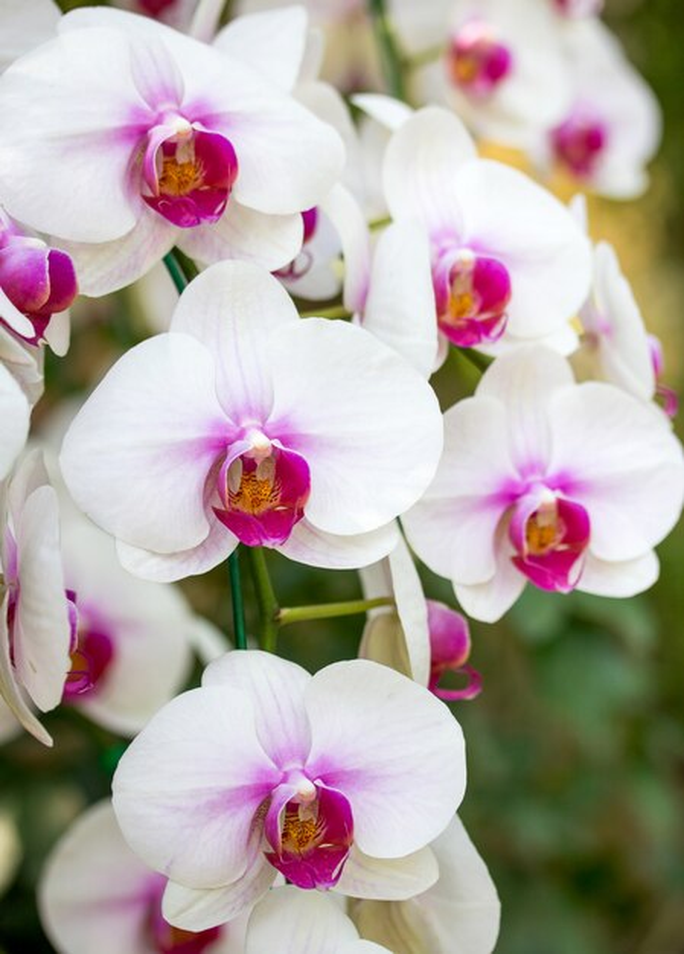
Compared with the spot at column 122, row 627, is the flower center at pixel column 262, row 493 farther from the camera? True or false?

False.

In this image, is the pink-streaked petal at pixel column 41, row 602 over 78 cm away from the camera? True or false?

False.

At what distance from the camera does the spot at column 154, row 456 appear?

Approximately 53.7 cm.

how far apart the flower center at pixel column 262, row 493 and the pink-streaked petal at pixel column 41, row 602

~6.4 cm

Depth reading at the spot at column 462, row 432?

I'd estimate 58.5 cm.

